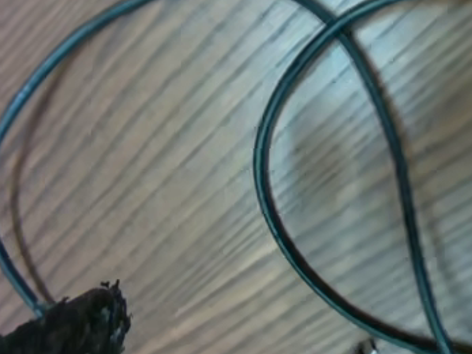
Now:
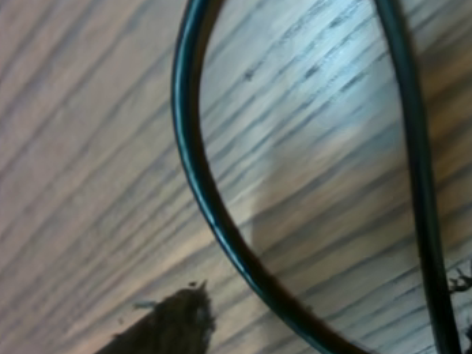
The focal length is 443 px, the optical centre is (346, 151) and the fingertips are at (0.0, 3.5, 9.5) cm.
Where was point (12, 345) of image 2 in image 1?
[136, 324]
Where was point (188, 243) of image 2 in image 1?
[260, 250]
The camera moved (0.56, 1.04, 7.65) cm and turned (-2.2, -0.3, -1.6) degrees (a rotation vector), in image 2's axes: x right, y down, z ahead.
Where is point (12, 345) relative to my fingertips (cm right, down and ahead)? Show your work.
Match in image 1: (136, 324)
Lens distortion: small
Without the rotation = (136, 324) rotated by (2.2, 0.3, 1.6) degrees = (137, 299)
Disparity in x = 137 - 12 = 125 px
Pixels from centre = 137 - 346 = -209 px
Depth = (focal length · move right - pixels from centre · move ahead) / disparity = (443 · 0.56 - (-209) · 7.65) / 125 = (248.08 - (-1598.85)) / 125 = 1846.93 / 125 = 14.8 cm
Right of the camera ≈ -11.3 cm
Down from the camera ≈ 6.6 cm
From the fingertips = (right, down, depth) - fingertips = (-11.3, 6.6, 14.8) - (0.0, 3.5, 9.5) = (-11.3, 3.1, 5.3) cm
Is that point where the fingertips would close? no
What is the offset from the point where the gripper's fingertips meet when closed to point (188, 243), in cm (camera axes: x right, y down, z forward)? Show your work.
Match in image 1: (260, 250)
Lens distortion: small
Without the rotation = (260, 250) rotated by (2.2, 0.3, 1.6) degrees = (261, 230)
Disparity in x = 261 - 188 = 73 px
Pixels from centre = 261 - 346 = -85 px
Depth = (focal length · move right - pixels from centre · move ahead) / disparity = (443 · 0.56 - (-85) · 7.65) / 73 = (248.08 - (-650.25)) / 73 = 898.33 / 73 = 12.3 cm
Right of the camera = (x - centre x) · depth / focal length = (188 - 346) · 12.3 / 443 = -4.4 cm
Down from the camera = (y - centre y) · depth / focal length = (243 - 151) · 12.3 / 443 = 2.6 cm
From the fingertips = (right, down, depth) - fingertips = (-4.4, 2.6, 12.3) - (0.0, 3.5, 9.5) = (-4.4, -0.9, 2.8) cm
Is that point where the fingertips would close? no
